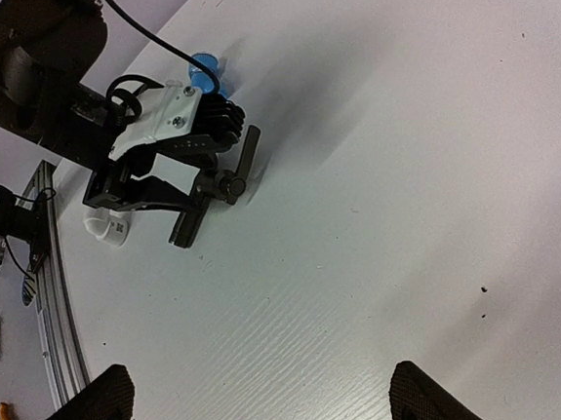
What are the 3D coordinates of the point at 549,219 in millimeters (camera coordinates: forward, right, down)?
(176, 181, 6)

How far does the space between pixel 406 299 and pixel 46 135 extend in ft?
0.904

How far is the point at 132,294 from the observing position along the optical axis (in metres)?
0.354

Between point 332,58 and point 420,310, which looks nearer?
point 420,310

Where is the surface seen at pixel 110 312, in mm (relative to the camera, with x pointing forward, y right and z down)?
(365, -208, 127)

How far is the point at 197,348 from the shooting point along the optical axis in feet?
0.927

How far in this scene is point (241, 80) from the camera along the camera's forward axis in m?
0.391

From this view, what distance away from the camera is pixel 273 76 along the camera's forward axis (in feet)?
1.191

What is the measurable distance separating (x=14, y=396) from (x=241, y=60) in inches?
28.84

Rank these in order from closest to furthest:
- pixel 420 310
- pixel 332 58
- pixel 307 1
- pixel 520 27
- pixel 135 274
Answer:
pixel 420 310 → pixel 520 27 → pixel 332 58 → pixel 135 274 → pixel 307 1

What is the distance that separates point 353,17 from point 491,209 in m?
0.263

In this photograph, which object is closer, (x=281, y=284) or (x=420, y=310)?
(x=420, y=310)

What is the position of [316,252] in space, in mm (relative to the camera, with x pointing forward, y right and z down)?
(259, 28, 33)

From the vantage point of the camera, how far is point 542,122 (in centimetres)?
19.7

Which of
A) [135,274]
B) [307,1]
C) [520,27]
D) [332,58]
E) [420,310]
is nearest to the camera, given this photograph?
[420,310]

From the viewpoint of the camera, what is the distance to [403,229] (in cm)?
23.1

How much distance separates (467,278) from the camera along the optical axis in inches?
7.70

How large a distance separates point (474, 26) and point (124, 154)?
0.329 m

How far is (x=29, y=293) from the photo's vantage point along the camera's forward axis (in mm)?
502

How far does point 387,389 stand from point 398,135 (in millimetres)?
191

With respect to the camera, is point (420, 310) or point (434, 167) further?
point (434, 167)

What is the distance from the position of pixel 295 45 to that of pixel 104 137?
25.0 cm

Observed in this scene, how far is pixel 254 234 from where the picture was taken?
0.297 m
